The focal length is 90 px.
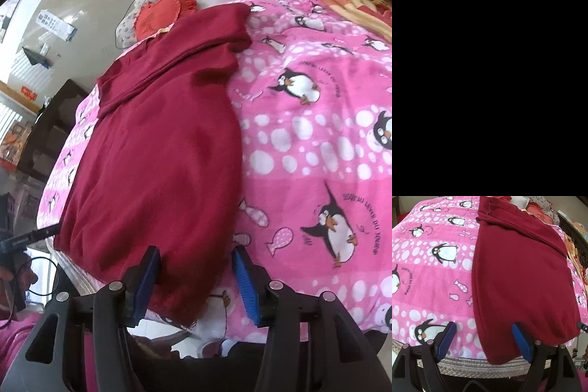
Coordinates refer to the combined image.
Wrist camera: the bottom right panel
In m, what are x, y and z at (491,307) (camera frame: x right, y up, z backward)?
(0.002, -0.018, -0.125)

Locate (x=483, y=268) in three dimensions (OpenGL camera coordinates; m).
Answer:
(-0.011, 0.041, -0.143)

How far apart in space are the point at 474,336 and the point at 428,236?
0.215 meters

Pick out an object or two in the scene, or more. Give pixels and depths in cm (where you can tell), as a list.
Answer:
- pink penguin blanket [416, 274]: 10.9 cm
- dark red garment [520, 277]: 15.9 cm
- orange patterned cloth [570, 246]

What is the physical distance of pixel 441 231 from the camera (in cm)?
15.3

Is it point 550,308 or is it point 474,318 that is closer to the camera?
point 474,318

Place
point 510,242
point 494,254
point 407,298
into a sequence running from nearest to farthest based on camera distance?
point 407,298
point 494,254
point 510,242

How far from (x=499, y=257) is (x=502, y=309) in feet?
0.311

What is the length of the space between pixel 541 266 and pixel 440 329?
0.786 ft

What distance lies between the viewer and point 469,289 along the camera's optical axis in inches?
5.18

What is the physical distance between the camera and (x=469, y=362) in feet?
0.353

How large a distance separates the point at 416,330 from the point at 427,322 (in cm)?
2.2

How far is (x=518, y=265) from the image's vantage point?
16.8cm

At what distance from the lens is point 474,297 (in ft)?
0.406

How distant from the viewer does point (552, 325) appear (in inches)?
5.52

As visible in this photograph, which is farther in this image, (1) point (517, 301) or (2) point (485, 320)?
(1) point (517, 301)

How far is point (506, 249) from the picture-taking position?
0.176m

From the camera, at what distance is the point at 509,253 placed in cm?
17.5
